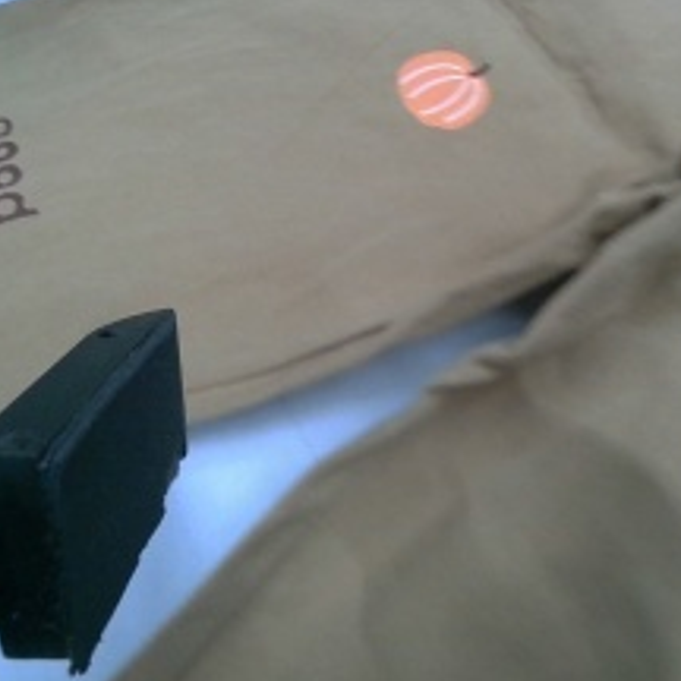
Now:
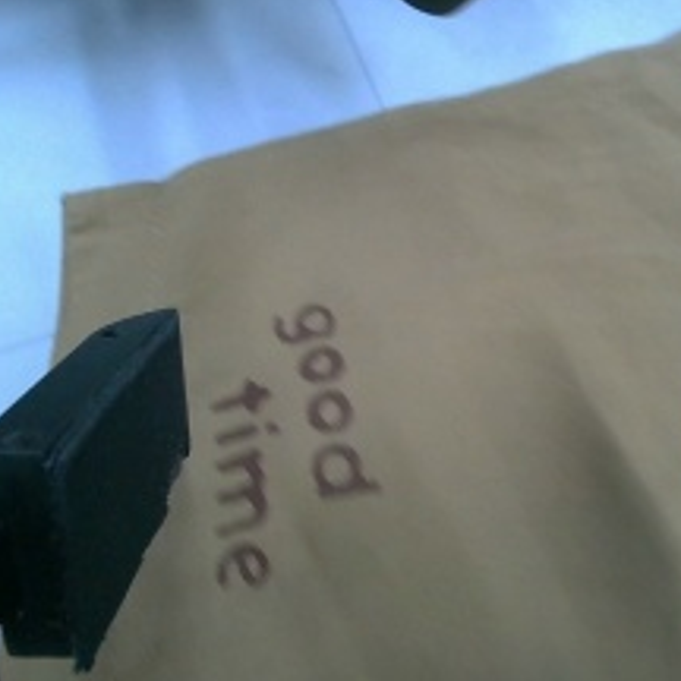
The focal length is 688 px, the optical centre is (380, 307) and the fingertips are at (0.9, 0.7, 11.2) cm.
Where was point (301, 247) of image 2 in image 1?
out of view
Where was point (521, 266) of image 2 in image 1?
[152, 69]
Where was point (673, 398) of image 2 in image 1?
[254, 130]
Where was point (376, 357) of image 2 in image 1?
[42, 140]
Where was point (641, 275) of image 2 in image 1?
[239, 61]
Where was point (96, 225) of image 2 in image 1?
out of view
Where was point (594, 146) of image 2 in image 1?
out of view
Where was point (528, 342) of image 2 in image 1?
[153, 114]
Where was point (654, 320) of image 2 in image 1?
[245, 85]
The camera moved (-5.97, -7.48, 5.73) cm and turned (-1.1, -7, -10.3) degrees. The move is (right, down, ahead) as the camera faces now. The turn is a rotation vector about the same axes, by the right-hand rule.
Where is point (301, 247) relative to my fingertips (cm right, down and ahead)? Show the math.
Same point in image 1: out of view, so can't triangulate
Estimated depth: about 15.5 cm
Right of the camera = (x - centre x) * depth / focal length = (301 - 380) * 15.5 / 688 = -1.8 cm
Down from the camera = (y - centre y) * depth / focal length = (247 - 307) * 15.5 / 688 = -1.4 cm
From the fingertips = (right, down, depth) - fingertips = (-1.8, -1.4, 15.5) - (0.9, 0.7, 11.2) = (-2.7, -2.1, 4.3) cm
Between the fingers? no
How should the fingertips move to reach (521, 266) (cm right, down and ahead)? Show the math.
Same point in image 1: (152, 69)
Lens distortion: small
With the camera's turn undone = (152, 69) rotated by (1.1, 7, 10.3) degrees = (286, 32)
Parallax in x = 286 - 521 = -235 px
Pixels from centre = 286 - 380 = -94 px
Depth = (focal length * move right - pixels from centre * move ahead) / parallax = (688 * (-5.97) - (-94) * 5.73) / (-235) = (-4107.36 - (-538.62)) / (-235) = -3568.74 / (-235) = 15.2 cm
Right of the camera = (x - centre x) * depth / focal length = (521 - 380) * 15.2 / 688 = 3.1 cm
Down from the camera = (y - centre y) * depth / focal length = (266 - 307) * 15.2 / 688 = -0.9 cm
From the fingertips = (right, down, depth) - fingertips = (3.1, -0.9, 15.2) - (0.9, 0.7, 11.2) = (2.2, -1.6, 4.0) cm
Between the fingers? no
